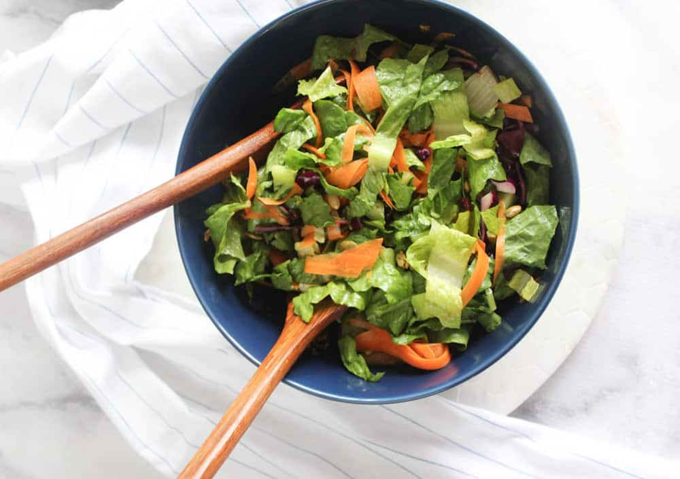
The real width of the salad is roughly 199 mm.
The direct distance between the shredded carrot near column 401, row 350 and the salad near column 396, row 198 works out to 96 mm.
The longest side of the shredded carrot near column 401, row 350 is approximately 67 mm.
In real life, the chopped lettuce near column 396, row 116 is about 77 mm long.
